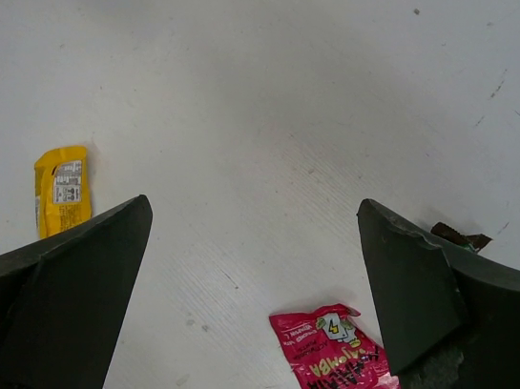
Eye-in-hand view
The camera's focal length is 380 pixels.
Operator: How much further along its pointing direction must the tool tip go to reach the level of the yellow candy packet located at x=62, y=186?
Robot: 124 millimetres
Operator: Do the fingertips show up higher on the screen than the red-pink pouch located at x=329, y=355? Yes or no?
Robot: yes
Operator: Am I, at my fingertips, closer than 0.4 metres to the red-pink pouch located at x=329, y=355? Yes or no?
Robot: yes
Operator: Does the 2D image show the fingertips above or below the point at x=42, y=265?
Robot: above
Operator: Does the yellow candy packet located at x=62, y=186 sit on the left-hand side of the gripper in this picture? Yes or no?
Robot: yes
